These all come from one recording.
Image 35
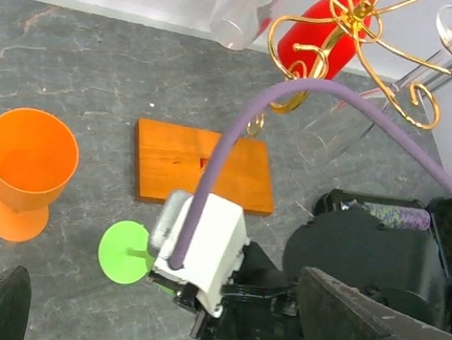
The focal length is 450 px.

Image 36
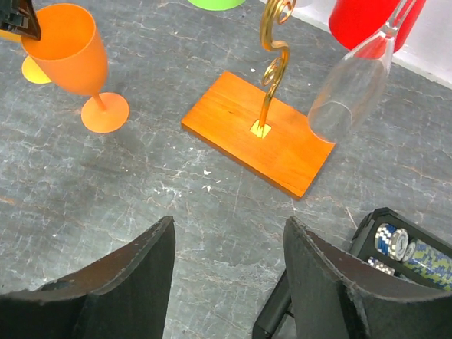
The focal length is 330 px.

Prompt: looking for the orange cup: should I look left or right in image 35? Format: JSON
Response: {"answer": "left"}

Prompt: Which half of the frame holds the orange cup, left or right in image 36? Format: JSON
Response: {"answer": "left"}

